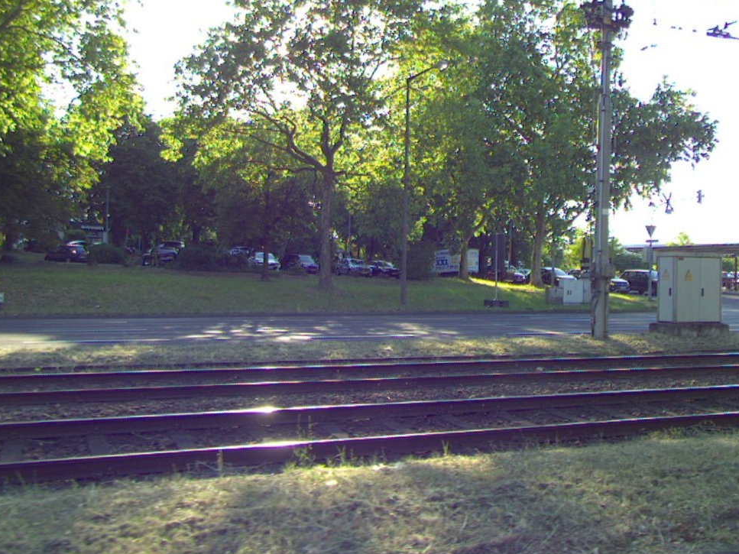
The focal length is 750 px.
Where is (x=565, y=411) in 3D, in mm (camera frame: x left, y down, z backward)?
(-2129, 1415, -8387)

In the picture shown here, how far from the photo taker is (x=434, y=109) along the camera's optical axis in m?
34.1

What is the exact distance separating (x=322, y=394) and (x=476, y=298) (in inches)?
1069

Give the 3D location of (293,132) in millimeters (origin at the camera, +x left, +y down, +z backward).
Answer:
(3972, -7131, -38336)

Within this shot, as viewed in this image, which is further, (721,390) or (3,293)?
(3,293)

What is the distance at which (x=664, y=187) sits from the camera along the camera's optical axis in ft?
148

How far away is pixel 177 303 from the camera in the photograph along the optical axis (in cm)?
2884

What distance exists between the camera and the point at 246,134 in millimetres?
36549

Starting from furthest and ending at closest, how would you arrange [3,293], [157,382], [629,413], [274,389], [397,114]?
1. [397,114]
2. [3,293]
3. [157,382]
4. [274,389]
5. [629,413]

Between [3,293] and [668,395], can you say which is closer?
[668,395]

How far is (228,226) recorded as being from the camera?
4181cm

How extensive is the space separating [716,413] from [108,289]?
86.1ft

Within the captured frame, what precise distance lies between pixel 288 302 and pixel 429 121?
10418mm

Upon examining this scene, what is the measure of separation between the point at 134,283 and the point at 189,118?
8.28 metres

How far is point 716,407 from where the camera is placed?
8939 mm

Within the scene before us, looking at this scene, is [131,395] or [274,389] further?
[274,389]

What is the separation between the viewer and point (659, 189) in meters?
45.0

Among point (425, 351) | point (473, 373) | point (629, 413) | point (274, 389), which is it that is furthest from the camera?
point (425, 351)

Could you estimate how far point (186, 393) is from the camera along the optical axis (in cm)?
891

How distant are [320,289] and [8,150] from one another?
51.8 feet

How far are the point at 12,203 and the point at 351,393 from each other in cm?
3156

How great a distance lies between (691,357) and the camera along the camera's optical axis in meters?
14.2

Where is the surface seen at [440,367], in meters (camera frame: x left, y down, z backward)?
(-1.10, 1.38, -11.95)
